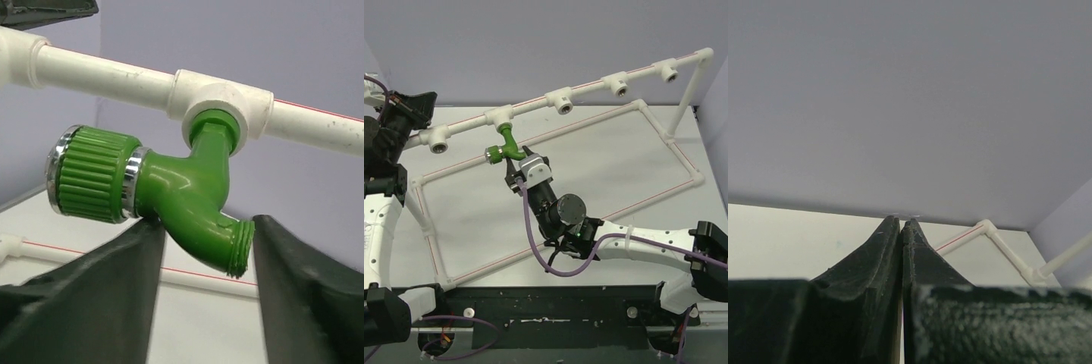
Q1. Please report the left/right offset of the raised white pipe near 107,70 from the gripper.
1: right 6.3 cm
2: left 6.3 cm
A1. 2

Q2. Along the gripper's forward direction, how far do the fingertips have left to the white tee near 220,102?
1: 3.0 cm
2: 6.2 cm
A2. 2

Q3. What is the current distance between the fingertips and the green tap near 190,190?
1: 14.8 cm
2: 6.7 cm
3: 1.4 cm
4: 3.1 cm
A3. 4

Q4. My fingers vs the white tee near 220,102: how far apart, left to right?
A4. right 0.6 cm

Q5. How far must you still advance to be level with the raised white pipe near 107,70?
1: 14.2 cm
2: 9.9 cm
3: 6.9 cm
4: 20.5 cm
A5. 2

